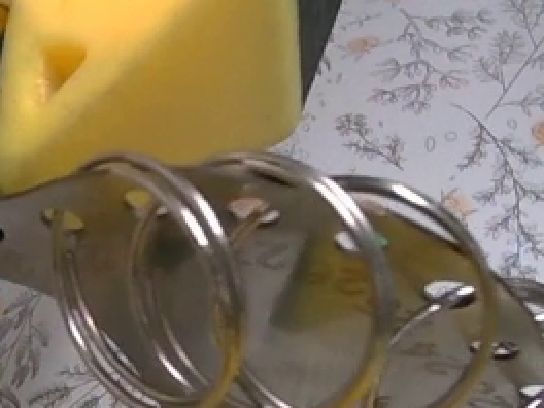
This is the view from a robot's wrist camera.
Along the optical axis, the spot at column 452, row 1 is offset behind the spot at column 118, row 75 by 44.8 cm.
The depth of the spot at column 235, row 306 is 7.4 cm.
The picture puts the spot at column 194, row 190 at a depth of 7.1 cm.
